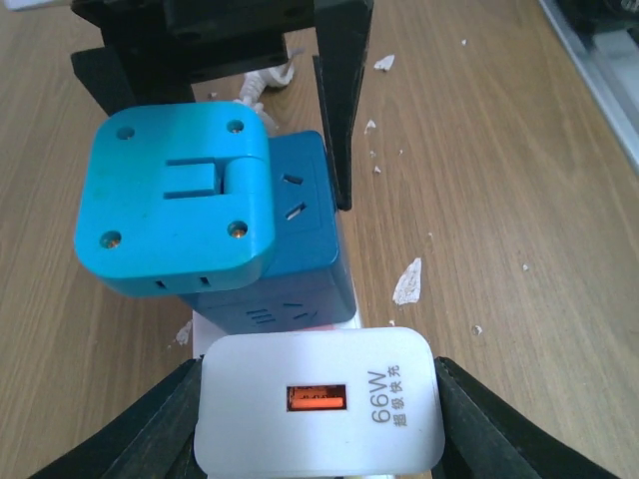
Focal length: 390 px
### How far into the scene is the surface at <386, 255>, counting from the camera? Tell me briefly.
218 millimeters, roughly.

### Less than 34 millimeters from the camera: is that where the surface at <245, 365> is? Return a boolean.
false

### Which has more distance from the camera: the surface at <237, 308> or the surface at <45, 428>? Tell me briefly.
The surface at <45, 428>, by depth.

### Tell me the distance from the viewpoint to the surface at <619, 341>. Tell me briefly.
Somewhere near 179 millimeters.

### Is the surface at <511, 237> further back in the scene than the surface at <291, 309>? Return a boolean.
true

